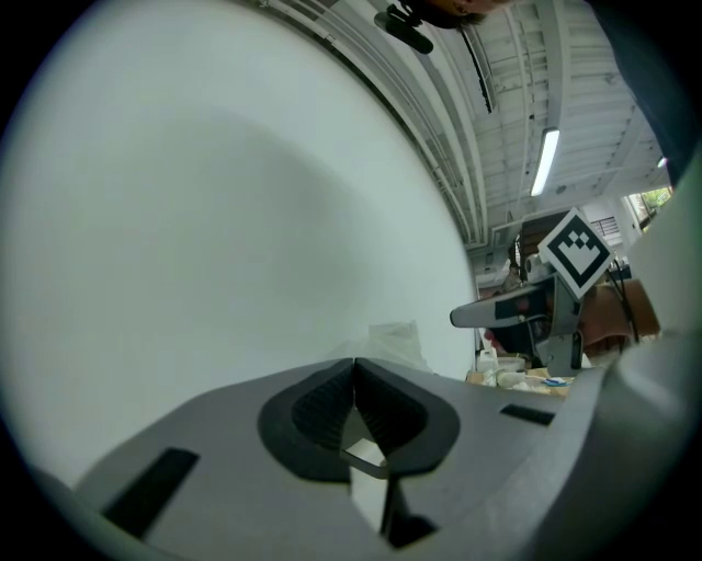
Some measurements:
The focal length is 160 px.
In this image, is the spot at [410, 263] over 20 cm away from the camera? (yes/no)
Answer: Yes.
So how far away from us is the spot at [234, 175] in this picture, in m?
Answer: Somewhere near 0.130 m.
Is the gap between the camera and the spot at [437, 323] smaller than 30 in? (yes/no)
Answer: Yes.
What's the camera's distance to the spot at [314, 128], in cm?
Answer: 23.5 cm.
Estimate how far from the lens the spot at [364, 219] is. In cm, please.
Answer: Close to 29.4 cm.
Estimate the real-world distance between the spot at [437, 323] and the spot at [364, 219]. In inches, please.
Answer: 17.6 in
